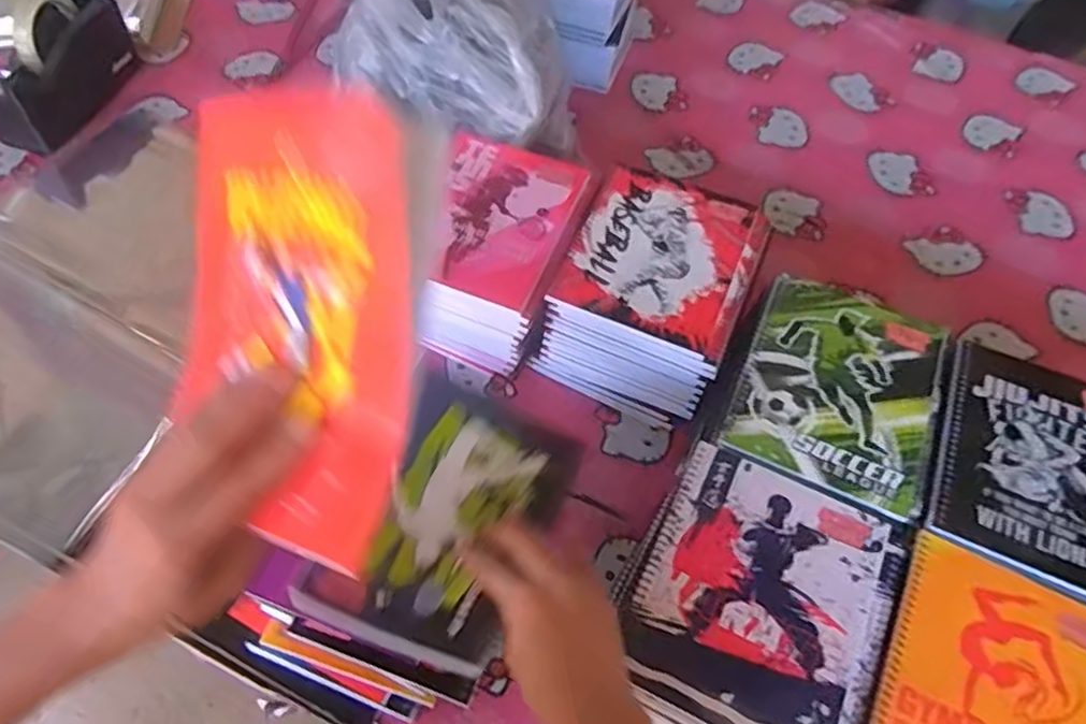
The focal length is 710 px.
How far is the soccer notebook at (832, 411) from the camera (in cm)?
59.6
